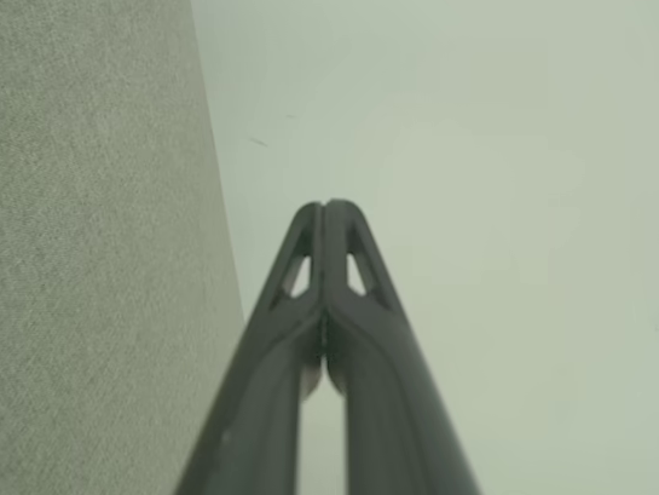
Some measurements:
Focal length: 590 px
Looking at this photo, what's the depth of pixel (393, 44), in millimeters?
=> 486 millimeters.
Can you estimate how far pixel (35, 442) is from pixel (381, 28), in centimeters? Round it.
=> 40 centimeters.
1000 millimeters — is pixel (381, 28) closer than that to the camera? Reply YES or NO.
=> YES.
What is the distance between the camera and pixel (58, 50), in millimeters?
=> 239 millimeters.
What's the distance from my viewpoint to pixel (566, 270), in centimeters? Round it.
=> 57 centimeters.
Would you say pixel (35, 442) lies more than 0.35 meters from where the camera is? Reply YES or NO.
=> NO.
